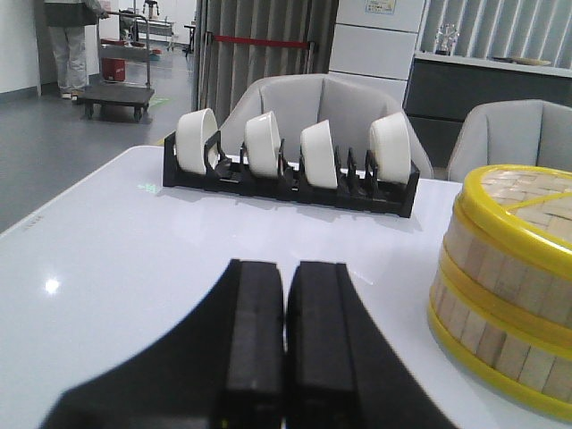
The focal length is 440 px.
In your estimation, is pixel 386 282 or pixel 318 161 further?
pixel 318 161

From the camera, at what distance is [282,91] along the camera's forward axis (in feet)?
3.39

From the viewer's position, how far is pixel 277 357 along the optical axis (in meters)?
0.08

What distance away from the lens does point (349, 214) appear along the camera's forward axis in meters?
0.69

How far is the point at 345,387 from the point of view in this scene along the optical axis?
0.07 meters

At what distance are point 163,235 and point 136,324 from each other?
6.90 inches

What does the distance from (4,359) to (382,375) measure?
36.3cm

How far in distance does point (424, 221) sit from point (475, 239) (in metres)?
0.33

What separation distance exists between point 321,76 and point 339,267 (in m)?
1.01

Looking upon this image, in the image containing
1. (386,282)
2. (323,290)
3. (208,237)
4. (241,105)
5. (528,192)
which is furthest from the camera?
(241,105)

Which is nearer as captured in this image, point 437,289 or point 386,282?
point 437,289

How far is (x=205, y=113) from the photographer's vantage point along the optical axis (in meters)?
0.71

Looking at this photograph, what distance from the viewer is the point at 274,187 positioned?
70.3 centimetres

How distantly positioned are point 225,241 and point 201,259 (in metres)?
0.05

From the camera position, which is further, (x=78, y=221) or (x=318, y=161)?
(x=318, y=161)

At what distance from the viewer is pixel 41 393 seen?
1.027 feet

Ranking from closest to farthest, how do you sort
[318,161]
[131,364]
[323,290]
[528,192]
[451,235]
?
[131,364], [323,290], [528,192], [451,235], [318,161]

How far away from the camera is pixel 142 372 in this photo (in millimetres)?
71

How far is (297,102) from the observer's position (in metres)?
1.04

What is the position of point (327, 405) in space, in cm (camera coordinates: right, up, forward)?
(0.7, -3.4, 7.1)

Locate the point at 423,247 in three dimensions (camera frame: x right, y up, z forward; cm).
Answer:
(18.9, -7.3, 61.0)

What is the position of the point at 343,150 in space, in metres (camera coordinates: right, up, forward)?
(0.135, 0.105, 1.038)

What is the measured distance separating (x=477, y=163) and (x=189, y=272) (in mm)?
779
